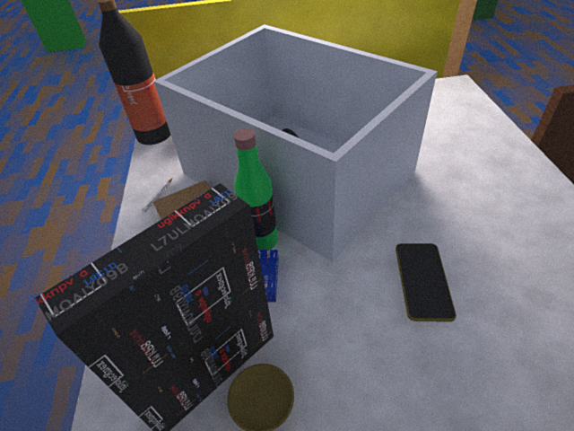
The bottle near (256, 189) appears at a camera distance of 23.9 in.
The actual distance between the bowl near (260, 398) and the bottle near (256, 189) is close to 11.6 in.
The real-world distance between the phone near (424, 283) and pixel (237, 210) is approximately 15.0 in.
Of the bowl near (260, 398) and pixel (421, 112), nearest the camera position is the bowl near (260, 398).
